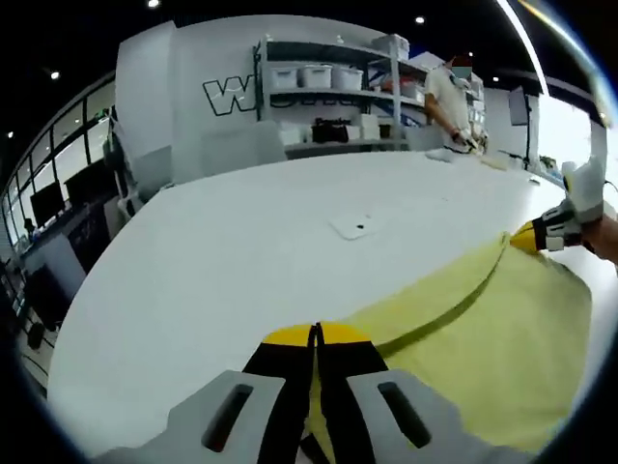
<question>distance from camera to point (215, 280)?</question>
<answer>194mm</answer>
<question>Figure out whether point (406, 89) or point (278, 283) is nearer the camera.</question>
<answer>Point (278, 283)</answer>
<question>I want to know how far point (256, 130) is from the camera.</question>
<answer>975mm</answer>
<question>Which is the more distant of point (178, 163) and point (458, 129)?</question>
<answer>Point (178, 163)</answer>
